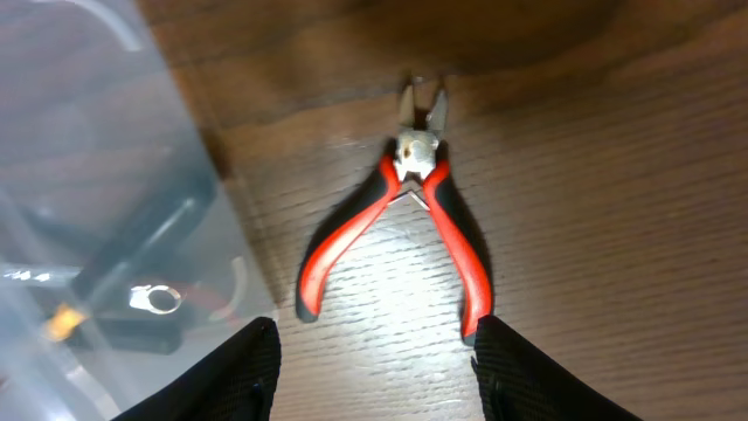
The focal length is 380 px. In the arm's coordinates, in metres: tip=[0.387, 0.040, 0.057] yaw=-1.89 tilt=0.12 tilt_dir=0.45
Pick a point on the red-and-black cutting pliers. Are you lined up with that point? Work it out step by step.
Red-and-black cutting pliers: pixel (411, 161)
Going straight down, the gripper lands at: (385, 236)
Offset right in the picture ≈ 0.010 m
Offset up in the picture ≈ 0.035 m
Picture right, in the arm's axes = (cos(yaw), sin(yaw)) = (cos(-1.89), sin(-1.89)) = (-0.314, -0.949)
Picture up, in the arm's axes = (-sin(yaw), cos(yaw)) = (0.949, -0.314)
Move = offset right · picture right + offset up · picture up = 0.010 · (-0.314, -0.949) + 0.035 · (0.949, -0.314) = (0.030, -0.020) m
Target = tip + move = (0.387, 0.040) + (0.030, -0.020) = (0.417, 0.020) m
Length of the move = √(0.030² + (-0.020)²) = 0.036 m
Lined up (within 0.02 m)? 0.036 ≥ 0.02, so no
